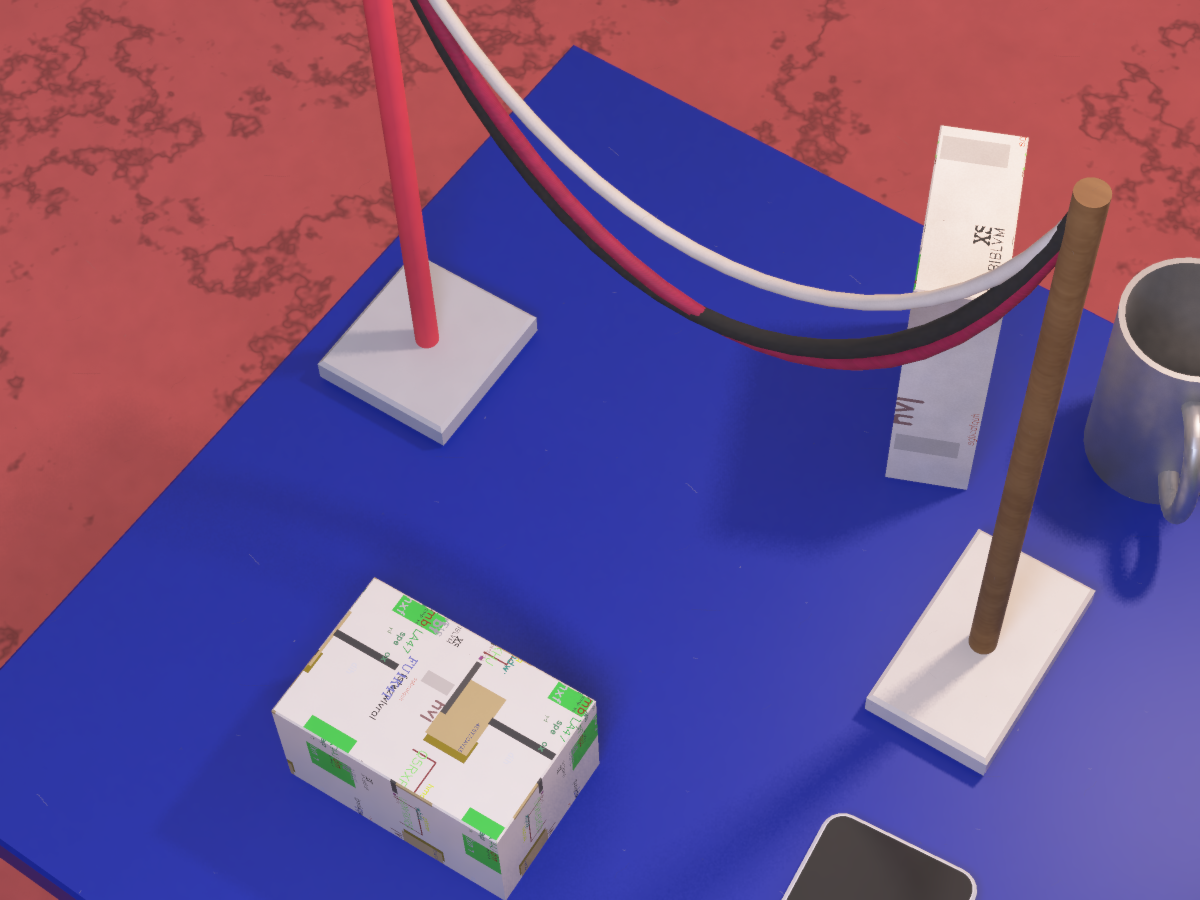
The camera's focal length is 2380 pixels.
Which is nearest the camera out of the box at [948, 257] and the point at [1111, 305]?
[1] the point at [1111, 305]
[2] the box at [948, 257]

[2]

Which is nearest the camera out of the point at [1050, 216] and the point at [457, 646]?
[1] the point at [1050, 216]
[2] the point at [457, 646]

[2]

Which is nearest the camera out of the point at [908, 101] and the point at [519, 710]?
[1] the point at [519, 710]
[2] the point at [908, 101]

[1]

Where along the depth axis is the point at [241, 613], counting from the camera?
[1] 44.4 inches
[2] 26.3 inches

[1]

For this image, is the mug at [1149, 397] less than 30 inches away from the camera?
[1] No
[2] Yes

[1]

